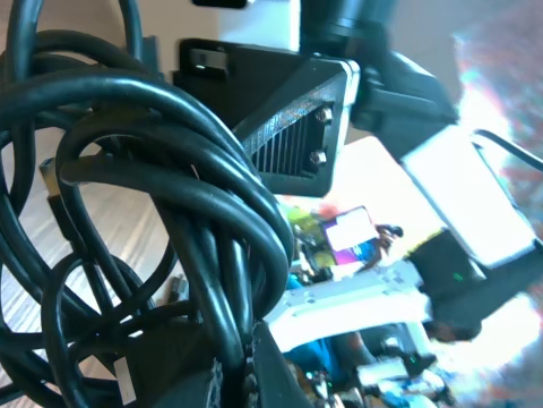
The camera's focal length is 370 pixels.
Does the point at (365, 207) fall at a range of less than 140 cm from the camera?
A. Yes B. No
B.
depth from camera for the point at (238, 102)
A. 19.9 cm B. 78.4 cm C. 49.6 cm D. 31.4 cm
A.
depth of the point at (283, 188)
A. 26.6 cm B. 17.1 cm C. 11.0 cm
B.
Report the depth value at the point at (539, 362).
A. 253.2 cm B. 452.0 cm C. 141.8 cm D. 79.4 cm
A.
what is the distance from camera to the point at (485, 247) minus the distance to the point at (425, 184)
A. 7.7 cm B. 5.4 cm C. 11.1 cm
B.
the depth at the point at (5, 292)?
A. 18.0 cm B. 30.6 cm C. 52.0 cm
B.
